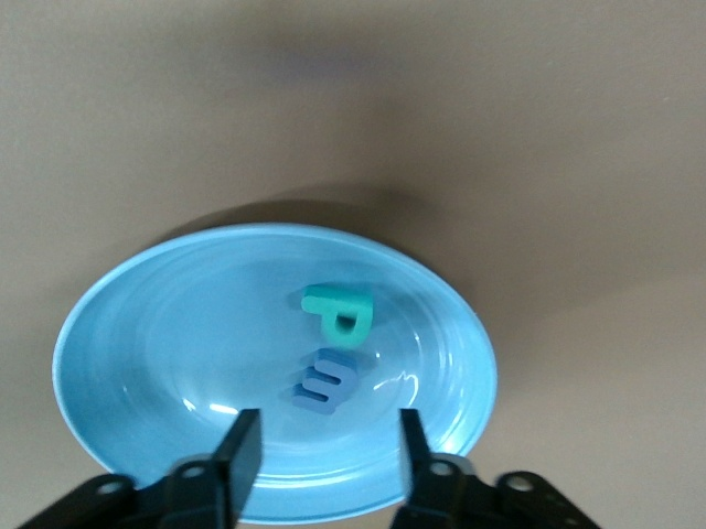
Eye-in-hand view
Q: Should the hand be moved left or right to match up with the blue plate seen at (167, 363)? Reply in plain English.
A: Left for the blue plate seen at (167, 363).
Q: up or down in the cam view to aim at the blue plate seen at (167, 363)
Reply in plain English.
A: Go up to aim at the blue plate seen at (167, 363).
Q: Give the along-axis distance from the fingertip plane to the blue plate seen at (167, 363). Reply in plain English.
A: 40 mm forward.
